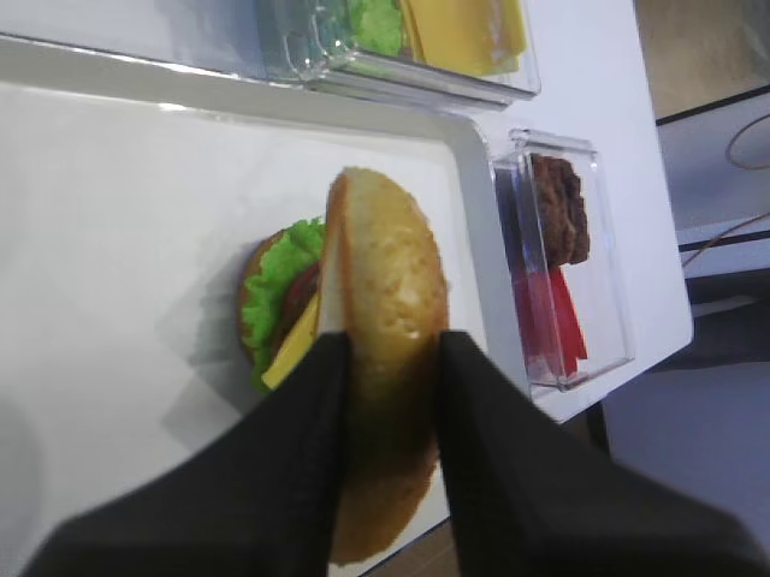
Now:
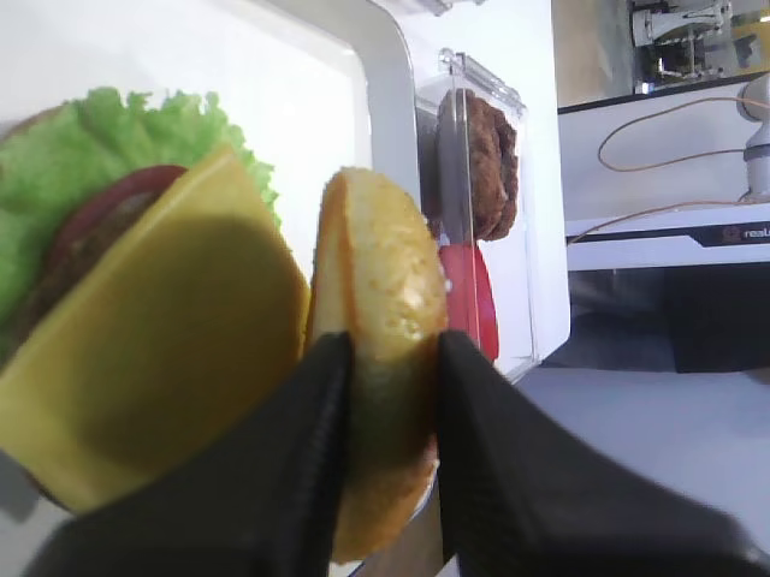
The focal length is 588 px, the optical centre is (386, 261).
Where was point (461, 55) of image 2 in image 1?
[527, 131]
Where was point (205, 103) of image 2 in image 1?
hidden
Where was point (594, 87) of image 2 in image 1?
[744, 72]
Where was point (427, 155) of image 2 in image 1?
[508, 211]
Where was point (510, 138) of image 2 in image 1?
[576, 185]
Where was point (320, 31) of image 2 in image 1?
[419, 138]
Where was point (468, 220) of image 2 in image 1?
[541, 253]
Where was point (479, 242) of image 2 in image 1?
[562, 266]
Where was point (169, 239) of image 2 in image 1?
hidden
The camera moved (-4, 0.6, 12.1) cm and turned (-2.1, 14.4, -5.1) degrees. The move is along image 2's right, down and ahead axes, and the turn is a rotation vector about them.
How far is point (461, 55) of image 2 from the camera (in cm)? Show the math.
In image 1: (527, 131)
Lens distortion: small
Corrected for the turn = (527, 131) rotated by (2.1, -14.4, 5.1) degrees = (389, 119)
Parallax in x = 389 - 461 = -72 px
Pixels from centre = 389 - 386 = 3 px
Depth = (focal length * move right - pixels from centre * move ahead) / parallax = (588 * (-4) - 3 * 12.1) / (-72) = (-2352 - 36.3) / (-72) = -2388.3 / (-72) = 33.2 cm
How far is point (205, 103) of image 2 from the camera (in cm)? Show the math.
In image 1: hidden, so can't triangulate
Depth by eye ≈ 18.7 cm
